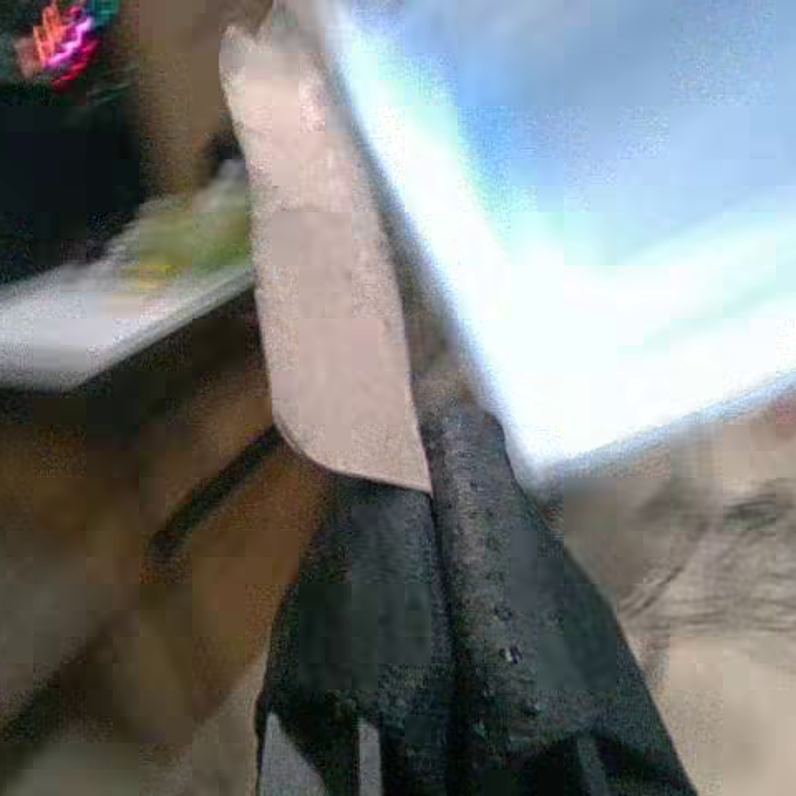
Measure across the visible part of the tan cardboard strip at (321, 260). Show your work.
Actual span ≈ 2.0 cm
Opposite edges: (255, 271), (386, 251)
Apparent span = sqrt((386 - 255)^2 + (271 - 251)^2) = 133 px
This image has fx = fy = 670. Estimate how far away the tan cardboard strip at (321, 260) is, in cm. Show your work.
Depth = focal length * actual span / apparent span = 670 * 2.0 / 133 = 10.1 cm
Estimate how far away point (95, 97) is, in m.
0.94
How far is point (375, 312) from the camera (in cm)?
9.2
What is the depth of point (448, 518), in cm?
7.2
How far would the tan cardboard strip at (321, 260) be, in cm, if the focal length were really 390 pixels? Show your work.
Depth = focal length * actual span / apparent span = 390 * 2.0 / 133 = 5.9 cm
